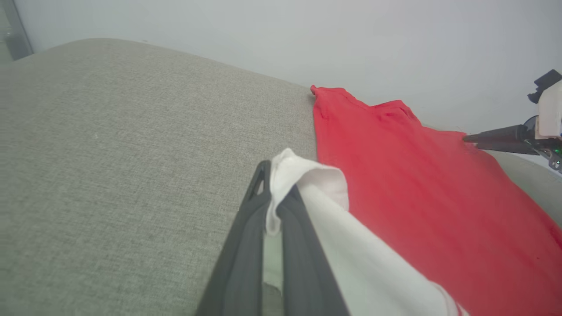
what is distance of the point at (435, 165) to the camera
(in inches) Number only.
11.1

How far is the point at (380, 53) from me, looking through this camera? (in inches) Number only.
20.0

Is the point at (155, 111) located more distant from the camera compared to the point at (163, 37)?
No.

I need to know which of the point at (203, 168) and the point at (110, 273) is farther from the camera.
point at (203, 168)

What's the depth of the point at (114, 199) in this frame? (in inches) Number only.
5.8

what is distance between the point at (203, 168) and the point at (380, 53)
(in inches) Number only.
20.1

